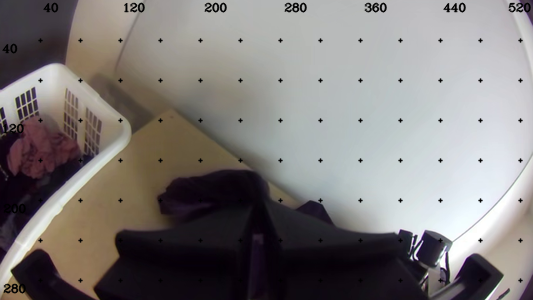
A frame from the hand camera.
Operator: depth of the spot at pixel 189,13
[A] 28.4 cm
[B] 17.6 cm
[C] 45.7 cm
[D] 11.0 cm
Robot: C
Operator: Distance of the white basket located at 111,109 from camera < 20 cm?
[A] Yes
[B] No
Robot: B
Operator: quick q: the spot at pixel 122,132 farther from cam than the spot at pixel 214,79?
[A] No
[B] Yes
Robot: A
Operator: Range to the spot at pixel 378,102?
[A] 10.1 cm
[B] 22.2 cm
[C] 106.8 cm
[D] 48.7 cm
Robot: D
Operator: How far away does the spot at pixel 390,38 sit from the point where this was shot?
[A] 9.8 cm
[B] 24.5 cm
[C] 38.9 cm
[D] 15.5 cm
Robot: C
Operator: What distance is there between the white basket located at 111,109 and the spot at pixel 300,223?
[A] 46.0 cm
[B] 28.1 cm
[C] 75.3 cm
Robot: A
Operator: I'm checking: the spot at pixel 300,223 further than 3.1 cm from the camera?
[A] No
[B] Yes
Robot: B
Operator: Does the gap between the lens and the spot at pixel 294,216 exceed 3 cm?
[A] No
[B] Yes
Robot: B
